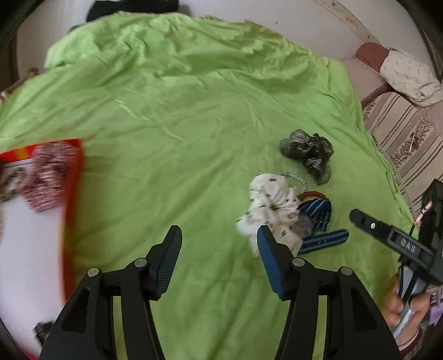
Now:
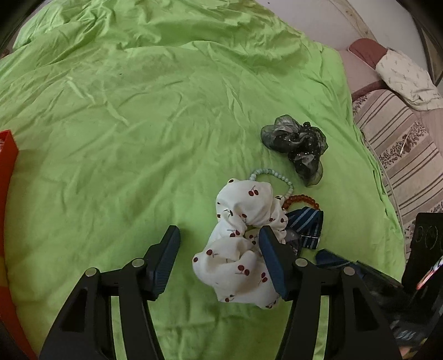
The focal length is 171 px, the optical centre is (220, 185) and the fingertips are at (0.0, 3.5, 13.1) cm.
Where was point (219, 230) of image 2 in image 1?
[254, 205]
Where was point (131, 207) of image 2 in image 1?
[191, 195]
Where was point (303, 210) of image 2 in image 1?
[314, 200]
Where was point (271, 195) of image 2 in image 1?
[286, 184]
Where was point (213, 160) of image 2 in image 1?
[246, 165]
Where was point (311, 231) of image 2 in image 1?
[322, 217]
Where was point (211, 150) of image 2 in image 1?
[244, 159]
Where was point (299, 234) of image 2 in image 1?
[311, 218]
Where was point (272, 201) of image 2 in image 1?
[287, 188]
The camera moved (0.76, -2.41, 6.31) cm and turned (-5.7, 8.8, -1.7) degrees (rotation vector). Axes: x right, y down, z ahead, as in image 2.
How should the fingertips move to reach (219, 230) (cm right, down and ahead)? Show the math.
Same point in image 1: (254, 205)
Lens distortion: small
Corrected for the turn = (254, 205) rotated by (5.7, -8.8, 1.7) degrees = (227, 188)
Shift in y = 188 - 230 = -42 px
Pixels from centre = 188 - 185 = 3 px
Depth = (focal length * move down - pixels from centre * move ahead) / shift = (171 * (-2.41) - 3 * 6.31) / (-42) = (-412.11 - 18.93) / (-42) = -431.04 / (-42) = 10.3 cm
Right of the camera = (x - centre x) * depth / focal length = (219 - 220) * 10.3 / 171 = -0.1 cm
Down from the camera = (y - centre y) * depth / focal length = (230 - 185) * 10.3 / 171 = 2.7 cm
From the fingertips = (right, down, depth) - fingertips = (-0.1, 2.7, 10.3) - (0.0, 3.5, 13.1) = (-0.1, -0.8, -2.8) cm
Between the fingers? maybe
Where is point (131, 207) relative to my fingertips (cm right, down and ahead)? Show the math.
Same point in image 1: (191, 195)
Lens distortion: too large to triangulate
Depth by eye ≈ 11.2 cm
Right of the camera ≈ -6.5 cm
Down from the camera ≈ 1.6 cm
From the fingertips = (right, down, depth) - fingertips = (-6.5, 1.6, 11.2) - (0.0, 3.5, 13.1) = (-6.5, -1.9, -1.9) cm
Between the fingers? no
